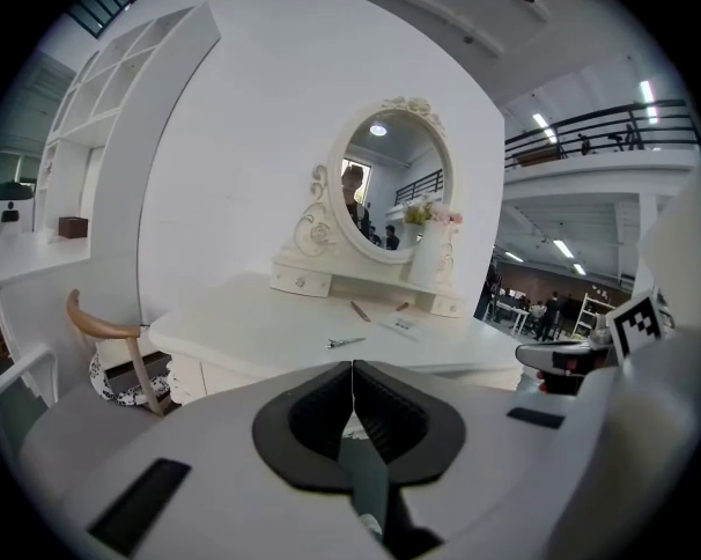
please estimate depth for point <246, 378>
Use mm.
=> Roughly 199 millimetres.
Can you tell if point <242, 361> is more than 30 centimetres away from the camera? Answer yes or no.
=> No
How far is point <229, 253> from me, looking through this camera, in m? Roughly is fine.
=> About 0.54 metres.
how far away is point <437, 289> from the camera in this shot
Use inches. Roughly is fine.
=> 24 inches.
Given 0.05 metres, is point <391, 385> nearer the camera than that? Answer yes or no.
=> No
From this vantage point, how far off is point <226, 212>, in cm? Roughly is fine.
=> I'd estimate 50 centimetres.
